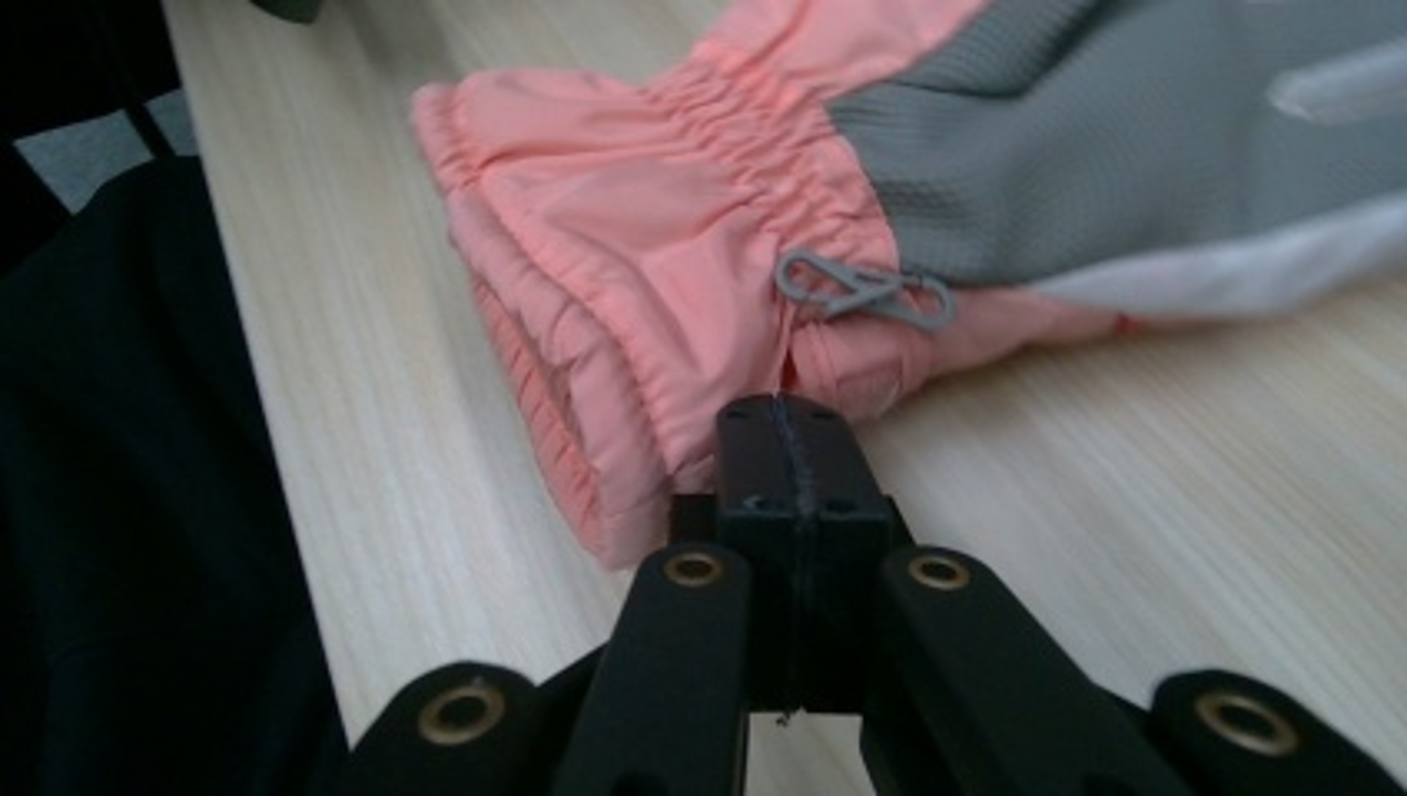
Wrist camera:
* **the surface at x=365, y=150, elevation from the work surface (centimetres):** 0.0
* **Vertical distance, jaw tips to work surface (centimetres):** 2.4
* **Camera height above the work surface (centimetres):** 12.7
